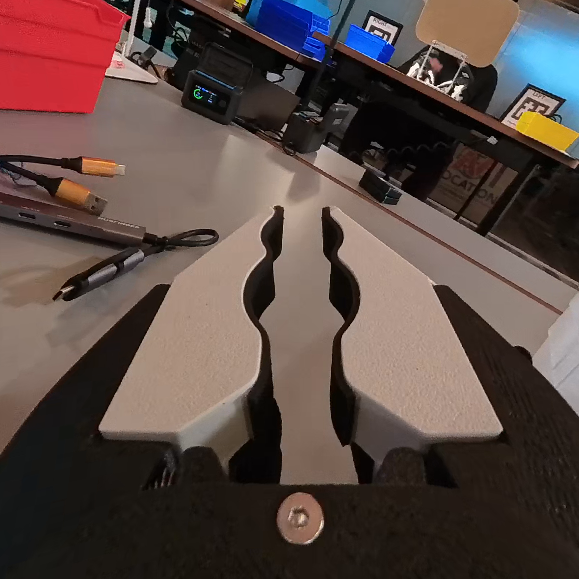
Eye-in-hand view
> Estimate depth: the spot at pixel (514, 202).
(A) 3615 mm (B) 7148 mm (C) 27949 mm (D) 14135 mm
(A)
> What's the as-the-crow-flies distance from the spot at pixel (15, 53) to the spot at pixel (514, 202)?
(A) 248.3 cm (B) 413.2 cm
(B)
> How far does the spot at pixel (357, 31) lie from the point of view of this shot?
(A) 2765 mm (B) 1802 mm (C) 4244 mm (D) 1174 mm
(B)
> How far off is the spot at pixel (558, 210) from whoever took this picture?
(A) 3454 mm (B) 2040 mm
(A)
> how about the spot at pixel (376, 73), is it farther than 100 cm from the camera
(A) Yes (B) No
(A)
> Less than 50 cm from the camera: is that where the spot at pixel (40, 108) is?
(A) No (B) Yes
(B)
